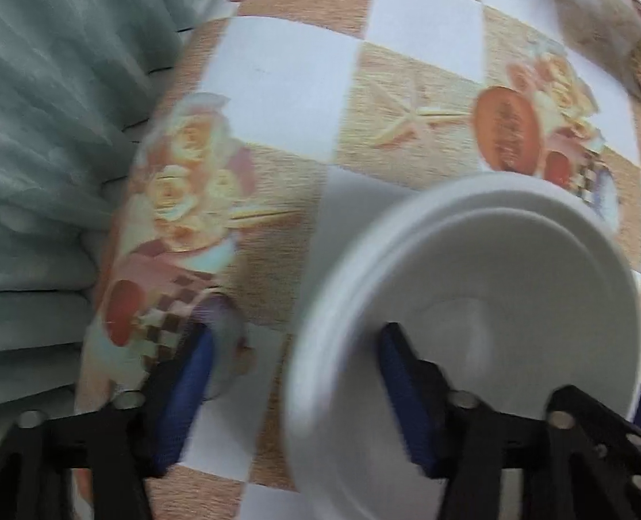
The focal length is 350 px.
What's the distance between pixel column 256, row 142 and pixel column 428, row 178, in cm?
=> As the crow flies, pixel column 256, row 142 to pixel column 428, row 178 is 6.4 cm.
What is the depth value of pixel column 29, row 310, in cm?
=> The z-distance from the camera to pixel column 29, row 310 is 41.1 cm.
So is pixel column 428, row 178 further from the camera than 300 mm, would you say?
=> No.
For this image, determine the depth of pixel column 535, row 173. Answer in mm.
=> In this image, the depth of pixel column 535, row 173 is roughly 131 mm.
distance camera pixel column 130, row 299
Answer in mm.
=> The camera sees pixel column 130, row 299 at a depth of 114 mm.
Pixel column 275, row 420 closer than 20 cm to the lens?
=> Yes.
